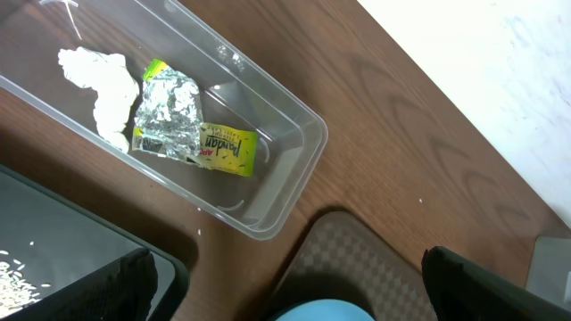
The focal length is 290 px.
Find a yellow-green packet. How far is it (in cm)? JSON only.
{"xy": [227, 149], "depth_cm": 33.1}
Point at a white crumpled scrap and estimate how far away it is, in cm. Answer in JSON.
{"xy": [102, 80], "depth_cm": 27.5}
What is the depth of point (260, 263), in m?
0.34
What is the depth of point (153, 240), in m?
0.30
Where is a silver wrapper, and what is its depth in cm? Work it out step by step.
Location: (169, 116)
Endpoints: (166, 155), (172, 69)
Size in the image = sqrt((172 - 166)**2 + (155 - 69)**2) = 86 px
Physical size ~ 8.7 cm
Depth = focal length * physical size / size in the image = 290 * 8.7 / 86 = 29.3 cm
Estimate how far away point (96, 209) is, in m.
0.28
